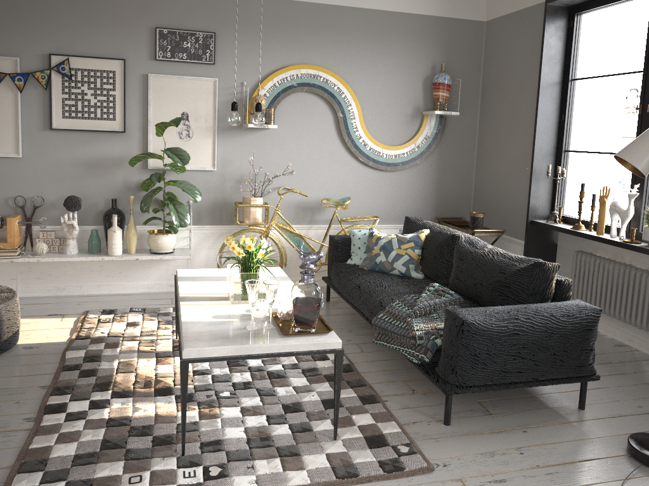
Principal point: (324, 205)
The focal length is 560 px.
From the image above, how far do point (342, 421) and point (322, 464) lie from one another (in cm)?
43

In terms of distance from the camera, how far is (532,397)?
3.20 m

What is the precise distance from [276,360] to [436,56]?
3.37 metres

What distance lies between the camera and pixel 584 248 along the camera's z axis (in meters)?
4.60

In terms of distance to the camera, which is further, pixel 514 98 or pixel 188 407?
pixel 514 98

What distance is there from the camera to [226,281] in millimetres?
3499

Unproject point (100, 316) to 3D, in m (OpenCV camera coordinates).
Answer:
(-1.68, 0.84, 4.20)

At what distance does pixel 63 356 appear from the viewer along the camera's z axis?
3464 mm

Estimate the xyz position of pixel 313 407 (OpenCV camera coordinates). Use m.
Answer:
(-0.06, 1.07, 2.95)

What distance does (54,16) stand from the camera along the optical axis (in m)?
4.49

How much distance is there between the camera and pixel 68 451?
2.44 m

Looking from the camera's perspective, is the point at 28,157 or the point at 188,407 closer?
the point at 188,407

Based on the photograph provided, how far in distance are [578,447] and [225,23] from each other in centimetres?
406

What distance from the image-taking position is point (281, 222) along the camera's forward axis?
5.01 metres

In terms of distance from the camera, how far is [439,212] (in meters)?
5.65

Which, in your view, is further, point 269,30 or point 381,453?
point 269,30

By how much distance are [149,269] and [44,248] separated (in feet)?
2.84

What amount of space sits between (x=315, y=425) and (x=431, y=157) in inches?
133

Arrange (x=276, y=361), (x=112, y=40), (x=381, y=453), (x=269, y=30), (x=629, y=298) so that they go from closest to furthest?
1. (x=381, y=453)
2. (x=276, y=361)
3. (x=629, y=298)
4. (x=112, y=40)
5. (x=269, y=30)

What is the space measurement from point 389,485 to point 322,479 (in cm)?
28

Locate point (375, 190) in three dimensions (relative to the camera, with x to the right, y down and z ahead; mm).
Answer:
(494, -141, 5433)

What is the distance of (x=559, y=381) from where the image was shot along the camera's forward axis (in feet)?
9.68

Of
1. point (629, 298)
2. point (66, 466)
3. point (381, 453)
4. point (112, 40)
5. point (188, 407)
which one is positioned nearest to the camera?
point (66, 466)
